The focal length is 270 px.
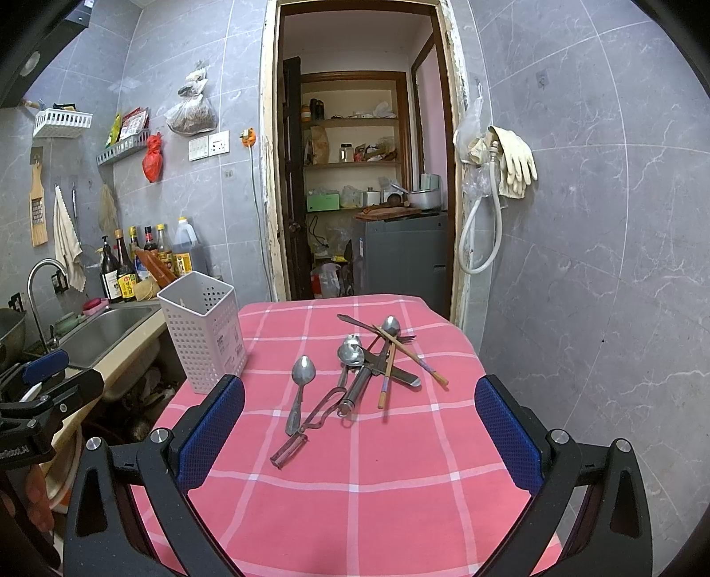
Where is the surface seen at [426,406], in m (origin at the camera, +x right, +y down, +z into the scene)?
(0.090, 0.138, 0.327)

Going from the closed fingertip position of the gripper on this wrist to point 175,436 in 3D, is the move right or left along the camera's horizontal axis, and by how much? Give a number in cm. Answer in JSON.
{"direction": "left", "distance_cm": 5.7}

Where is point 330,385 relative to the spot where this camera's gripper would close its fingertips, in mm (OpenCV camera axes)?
(-39, 91, 264)

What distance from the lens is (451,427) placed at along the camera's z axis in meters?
0.290

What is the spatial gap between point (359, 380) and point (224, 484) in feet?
0.747

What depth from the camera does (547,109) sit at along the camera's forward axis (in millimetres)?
484

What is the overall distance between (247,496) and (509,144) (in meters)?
0.980

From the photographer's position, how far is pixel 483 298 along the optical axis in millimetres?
1056

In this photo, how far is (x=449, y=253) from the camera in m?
1.109

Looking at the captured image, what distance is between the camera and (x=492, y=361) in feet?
3.381

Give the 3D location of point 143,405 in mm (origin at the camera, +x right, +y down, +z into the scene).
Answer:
(-798, 394, 731)

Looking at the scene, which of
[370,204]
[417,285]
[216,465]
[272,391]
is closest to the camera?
[216,465]

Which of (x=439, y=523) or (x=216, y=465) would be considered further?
(x=216, y=465)

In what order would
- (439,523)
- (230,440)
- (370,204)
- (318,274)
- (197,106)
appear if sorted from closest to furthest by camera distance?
(439,523)
(230,440)
(197,106)
(318,274)
(370,204)

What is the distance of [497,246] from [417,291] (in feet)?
2.038

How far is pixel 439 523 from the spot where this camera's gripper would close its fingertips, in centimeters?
18.7

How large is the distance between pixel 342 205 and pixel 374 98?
1.033 meters

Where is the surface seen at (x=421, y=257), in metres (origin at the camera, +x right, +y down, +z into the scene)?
(0.338, -0.221, 1.392)

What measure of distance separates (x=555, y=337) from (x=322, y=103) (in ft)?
7.369

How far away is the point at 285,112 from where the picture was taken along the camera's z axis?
1.425 meters

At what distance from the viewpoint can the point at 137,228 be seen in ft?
2.825

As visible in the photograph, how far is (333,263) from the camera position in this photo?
7.069 feet

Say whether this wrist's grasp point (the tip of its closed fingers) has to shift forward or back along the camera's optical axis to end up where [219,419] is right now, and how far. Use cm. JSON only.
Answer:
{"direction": "back", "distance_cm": 4.7}

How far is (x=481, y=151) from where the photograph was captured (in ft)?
2.474

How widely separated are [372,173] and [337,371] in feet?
6.870

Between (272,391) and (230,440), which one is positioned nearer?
(230,440)

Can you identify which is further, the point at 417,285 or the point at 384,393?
the point at 417,285
